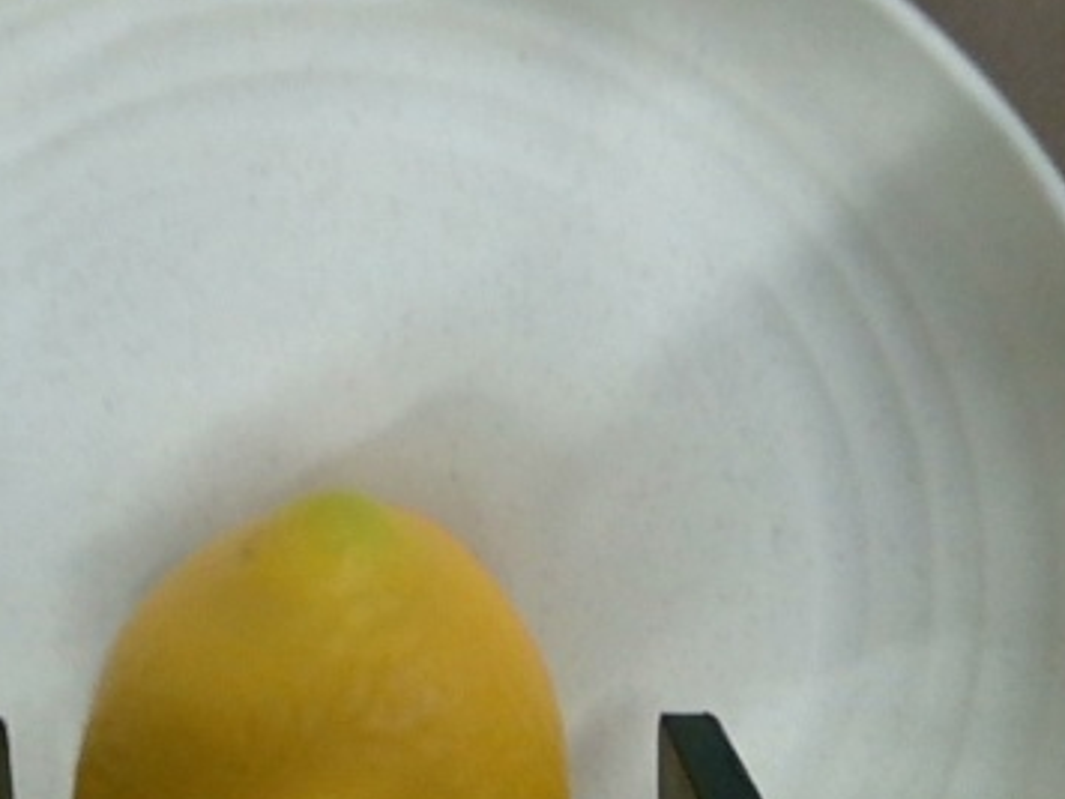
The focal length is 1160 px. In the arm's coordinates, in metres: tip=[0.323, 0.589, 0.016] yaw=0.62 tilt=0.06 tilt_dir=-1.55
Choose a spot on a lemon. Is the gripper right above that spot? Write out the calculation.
Lemon: pixel (318, 776)
Spot straight below the gripper: (335, 740)
Error right in the image ≈ 0.002 m
Error up in the image ≈ 0.015 m (measured parallel to the ground, though from here the point appears below the landing spot)
Image right, in the arm's axes = (cos(yaw), sin(yaw)) = (cos(0.62), sin(0.62)) = (0.814, 0.581)
Image up, in the arm's axes = (-sin(yaw), cos(yaw)) = (-0.581, 0.814)
Move = error right × image right + error up × image up = 0.002 × (0.814, 0.581) + 0.015 × (-0.581, 0.814) = (-0.007, 0.013) m
Goal = tip + move = (0.323, 0.589) + (-0.007, 0.013) = (0.316, 0.602) m
Length of the move = √((-0.007)² + 0.013²) = 0.015 m
Lined up (within 0.02 m)? 0.015 < 0.02, so yes
